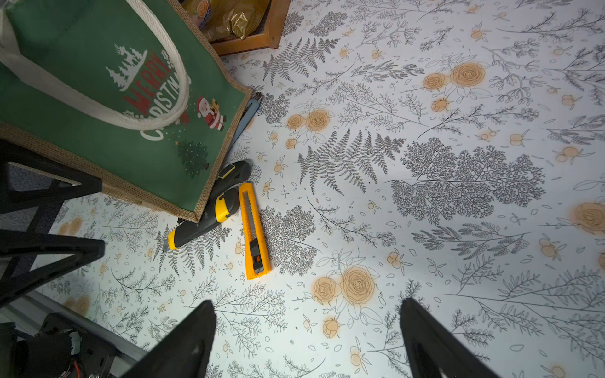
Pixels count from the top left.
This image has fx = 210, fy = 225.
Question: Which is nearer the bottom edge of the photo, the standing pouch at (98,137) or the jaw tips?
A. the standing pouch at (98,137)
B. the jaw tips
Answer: B

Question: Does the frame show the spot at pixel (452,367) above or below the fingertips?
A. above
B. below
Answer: B

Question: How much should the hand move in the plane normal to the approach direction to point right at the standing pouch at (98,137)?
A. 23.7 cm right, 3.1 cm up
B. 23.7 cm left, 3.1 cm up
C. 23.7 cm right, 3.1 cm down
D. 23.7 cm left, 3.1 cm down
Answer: B

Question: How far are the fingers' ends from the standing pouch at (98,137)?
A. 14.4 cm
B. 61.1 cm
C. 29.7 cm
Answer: C

